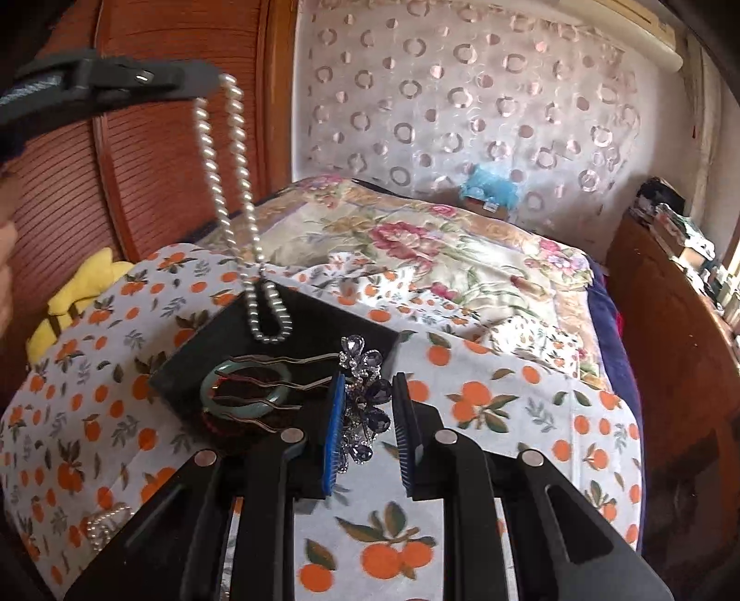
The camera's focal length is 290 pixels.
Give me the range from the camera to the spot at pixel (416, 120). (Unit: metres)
Looks like 1.532 metres.
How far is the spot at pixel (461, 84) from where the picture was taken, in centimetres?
I'd say 126.6 centimetres.
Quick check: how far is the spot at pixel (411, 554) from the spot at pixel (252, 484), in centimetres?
Best guess: 14.5 centimetres.
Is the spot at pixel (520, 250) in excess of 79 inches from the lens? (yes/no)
no
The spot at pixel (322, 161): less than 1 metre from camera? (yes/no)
no
